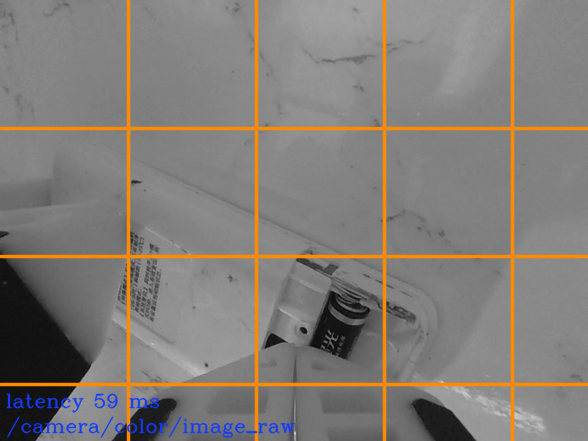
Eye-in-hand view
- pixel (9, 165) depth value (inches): 6.0
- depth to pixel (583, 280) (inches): 3.0
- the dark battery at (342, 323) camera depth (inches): 3.4
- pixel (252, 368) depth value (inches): 3.0
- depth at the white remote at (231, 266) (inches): 3.6
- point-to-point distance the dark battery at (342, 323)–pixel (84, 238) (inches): 2.5
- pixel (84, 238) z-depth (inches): 3.3
